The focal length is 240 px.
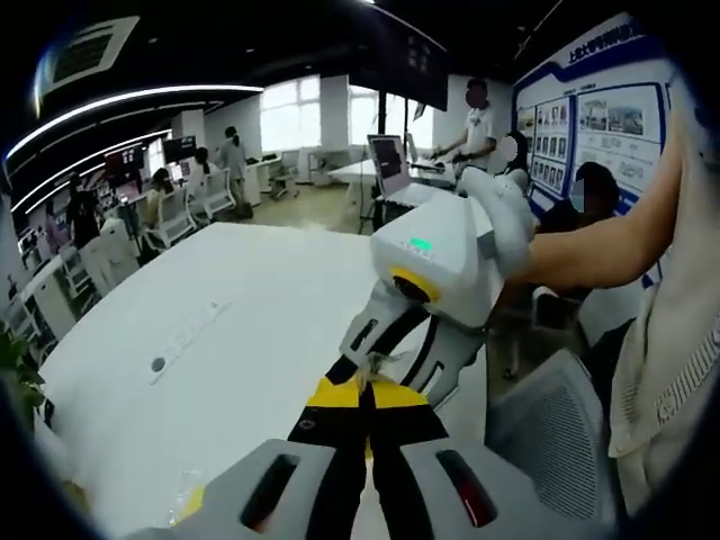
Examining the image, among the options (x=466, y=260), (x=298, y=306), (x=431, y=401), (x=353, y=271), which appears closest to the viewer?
(x=466, y=260)

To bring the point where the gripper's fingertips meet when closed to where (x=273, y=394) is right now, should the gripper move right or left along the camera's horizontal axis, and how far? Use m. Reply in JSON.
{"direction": "left", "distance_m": 0.143}

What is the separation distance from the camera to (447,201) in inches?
4.42

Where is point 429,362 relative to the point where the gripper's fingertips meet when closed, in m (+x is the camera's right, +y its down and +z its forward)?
(0.044, 0.009, 0.016)

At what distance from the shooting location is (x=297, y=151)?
4.305 metres

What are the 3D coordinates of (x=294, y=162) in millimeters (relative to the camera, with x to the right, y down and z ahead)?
(-1432, -2185, 4367)

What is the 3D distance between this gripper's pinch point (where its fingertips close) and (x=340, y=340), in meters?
0.321

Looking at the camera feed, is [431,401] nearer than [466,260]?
No

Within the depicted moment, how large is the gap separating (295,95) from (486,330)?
19.146ft

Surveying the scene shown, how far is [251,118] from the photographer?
4.510m

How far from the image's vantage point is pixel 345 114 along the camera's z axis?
418.3 cm

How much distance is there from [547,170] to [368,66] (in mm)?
2648

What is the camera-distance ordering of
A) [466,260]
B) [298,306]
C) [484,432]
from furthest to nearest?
1. [298,306]
2. [484,432]
3. [466,260]

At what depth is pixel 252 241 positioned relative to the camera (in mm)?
818

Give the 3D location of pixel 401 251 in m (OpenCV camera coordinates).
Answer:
(0.017, -0.008, 0.107)

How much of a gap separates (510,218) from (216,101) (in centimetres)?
714.2

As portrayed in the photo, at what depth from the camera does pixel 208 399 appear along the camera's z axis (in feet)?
0.965

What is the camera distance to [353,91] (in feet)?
12.798

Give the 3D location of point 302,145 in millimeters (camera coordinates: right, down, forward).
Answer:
(-1397, -2778, 4698)

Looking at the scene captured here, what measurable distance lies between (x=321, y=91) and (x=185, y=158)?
317.0 centimetres

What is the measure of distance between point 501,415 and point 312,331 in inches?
14.69

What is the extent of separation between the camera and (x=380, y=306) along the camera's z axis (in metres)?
0.170

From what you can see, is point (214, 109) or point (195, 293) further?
point (214, 109)

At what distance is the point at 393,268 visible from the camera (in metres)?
0.115

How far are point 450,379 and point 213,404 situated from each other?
37.7 cm

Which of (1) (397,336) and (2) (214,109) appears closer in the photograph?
(1) (397,336)

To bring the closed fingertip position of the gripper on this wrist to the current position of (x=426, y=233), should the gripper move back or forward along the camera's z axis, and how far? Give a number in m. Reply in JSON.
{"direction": "back", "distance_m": 0.018}
